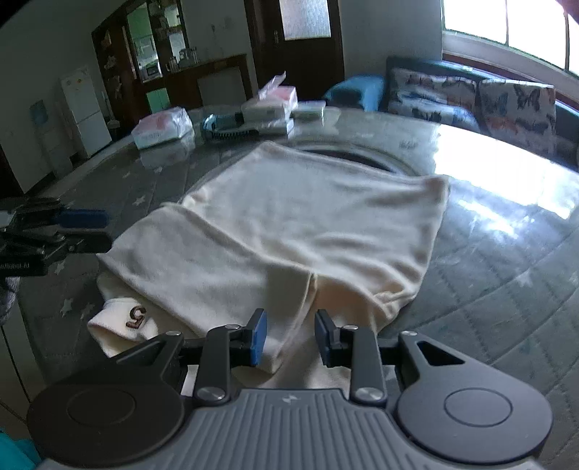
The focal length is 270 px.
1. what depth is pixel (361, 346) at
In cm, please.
7.9 centimeters.
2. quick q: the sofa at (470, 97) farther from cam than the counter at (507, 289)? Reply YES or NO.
YES.
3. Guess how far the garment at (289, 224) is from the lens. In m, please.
0.274 meters.
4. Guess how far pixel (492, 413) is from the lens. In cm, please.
4.0 centimeters.
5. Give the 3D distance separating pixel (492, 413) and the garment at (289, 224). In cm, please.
24.7 centimeters.
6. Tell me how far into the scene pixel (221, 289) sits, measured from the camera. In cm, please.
19.7 centimeters.
